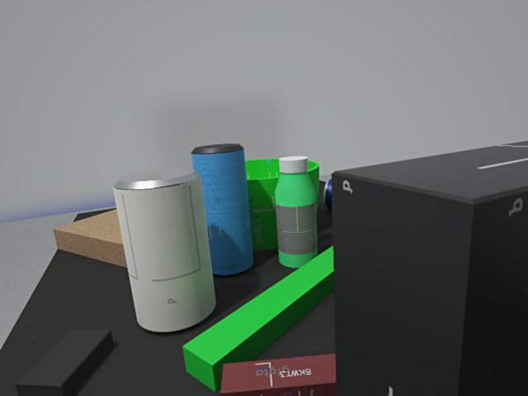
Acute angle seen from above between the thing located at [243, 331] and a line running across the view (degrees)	50°
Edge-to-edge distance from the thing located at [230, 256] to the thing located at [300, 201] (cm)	2.9 cm
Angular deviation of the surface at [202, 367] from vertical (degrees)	0°
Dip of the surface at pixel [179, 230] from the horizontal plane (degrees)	90°
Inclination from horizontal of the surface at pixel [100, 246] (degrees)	90°
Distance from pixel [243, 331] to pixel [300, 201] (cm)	15.1 cm
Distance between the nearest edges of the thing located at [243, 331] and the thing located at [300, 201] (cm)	1.5 cm
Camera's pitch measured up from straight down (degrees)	76°
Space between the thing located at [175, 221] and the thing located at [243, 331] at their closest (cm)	3.0 cm
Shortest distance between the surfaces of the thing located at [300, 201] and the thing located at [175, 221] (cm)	9.2 cm
